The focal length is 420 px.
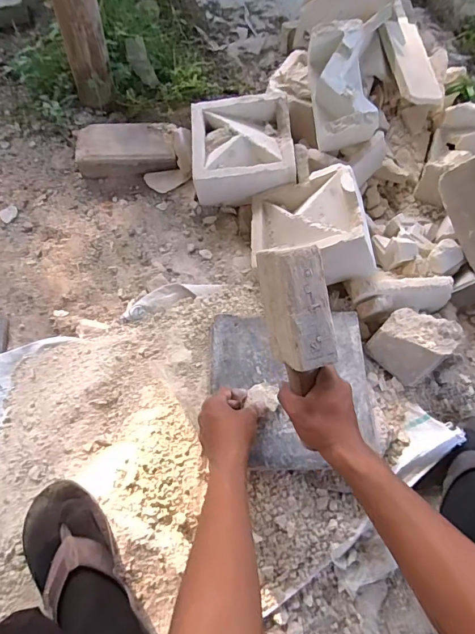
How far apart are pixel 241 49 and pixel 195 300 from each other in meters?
0.815

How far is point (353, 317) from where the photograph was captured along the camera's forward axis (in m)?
0.701

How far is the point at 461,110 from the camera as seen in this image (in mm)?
923

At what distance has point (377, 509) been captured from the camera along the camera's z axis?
40.9 centimetres

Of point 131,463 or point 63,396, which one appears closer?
point 131,463

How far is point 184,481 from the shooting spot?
58.9 cm

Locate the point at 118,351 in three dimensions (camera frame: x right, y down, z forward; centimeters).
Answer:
(-19.9, 5.9, 70.0)

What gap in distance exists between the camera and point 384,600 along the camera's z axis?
585 mm

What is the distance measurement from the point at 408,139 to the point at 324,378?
2.360 feet

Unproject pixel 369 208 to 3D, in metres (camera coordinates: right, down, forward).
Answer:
(0.285, -0.233, 0.898)

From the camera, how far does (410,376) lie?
693 millimetres

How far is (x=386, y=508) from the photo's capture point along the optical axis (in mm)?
403

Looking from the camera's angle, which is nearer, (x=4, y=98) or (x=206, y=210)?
(x=206, y=210)

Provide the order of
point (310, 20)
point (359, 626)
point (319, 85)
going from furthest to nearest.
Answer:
point (310, 20), point (319, 85), point (359, 626)

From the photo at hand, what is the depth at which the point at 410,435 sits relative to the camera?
0.676 m

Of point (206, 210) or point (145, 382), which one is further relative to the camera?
point (206, 210)

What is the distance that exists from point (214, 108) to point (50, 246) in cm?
44.2

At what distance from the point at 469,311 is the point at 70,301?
2.446 ft

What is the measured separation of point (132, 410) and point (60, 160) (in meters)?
0.632

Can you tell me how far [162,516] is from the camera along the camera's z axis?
1.903ft

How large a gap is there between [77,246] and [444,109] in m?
0.869

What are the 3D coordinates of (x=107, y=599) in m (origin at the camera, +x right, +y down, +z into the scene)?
(-0.153, 0.332, 0.490)

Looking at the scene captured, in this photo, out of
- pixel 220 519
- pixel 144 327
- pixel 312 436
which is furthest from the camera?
pixel 144 327
